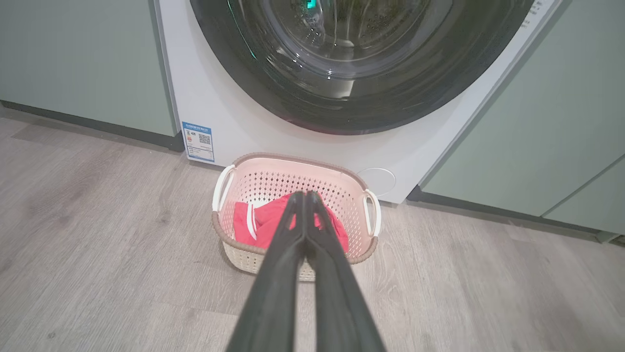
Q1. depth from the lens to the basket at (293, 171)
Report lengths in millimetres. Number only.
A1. 578

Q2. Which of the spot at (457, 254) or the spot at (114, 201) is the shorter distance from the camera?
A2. spot at (114, 201)

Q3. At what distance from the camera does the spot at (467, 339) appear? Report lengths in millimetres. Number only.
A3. 516

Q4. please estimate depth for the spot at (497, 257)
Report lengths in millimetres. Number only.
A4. 704

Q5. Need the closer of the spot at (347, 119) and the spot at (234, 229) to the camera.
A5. spot at (347, 119)

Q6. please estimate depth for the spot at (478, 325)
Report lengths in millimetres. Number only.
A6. 543

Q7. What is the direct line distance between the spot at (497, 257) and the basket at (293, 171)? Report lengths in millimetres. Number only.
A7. 668

